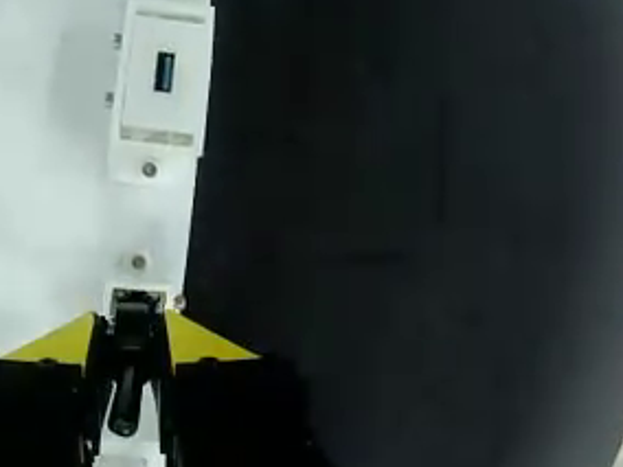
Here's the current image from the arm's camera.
Q: Please tell me the depth of the surface at [477, 371] as seen from the camera. Answer in cm. Return JSON.
A: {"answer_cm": 22.9}
Q: Answer this for the image: the surface at [25, 231] closer to the camera than the surface at [365, 117]? Return JSON.
A: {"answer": true}
Q: camera to the surface at [231, 301] distance pls
Answer in cm. Return JSON.
A: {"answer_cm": 17.1}
Q: Looking at this photo, what's the depth of the surface at [121, 73]? Answer in cm. Return JSON.
A: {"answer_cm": 12.5}
Q: How far apart are the surface at [231, 301] and the surface at [433, 172] in real space, point to point? Answer in cm. Return JSON.
A: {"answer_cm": 10.4}
Q: If you stretched a string from the surface at [477, 371] straight to the surface at [25, 231], how long would it be? Answer in cm. Return JSON.
A: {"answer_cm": 22.0}
Q: How far do you reckon the surface at [121, 73] is from the surface at [117, 51]? Answer in cm. Return JSON.
A: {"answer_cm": 2.2}
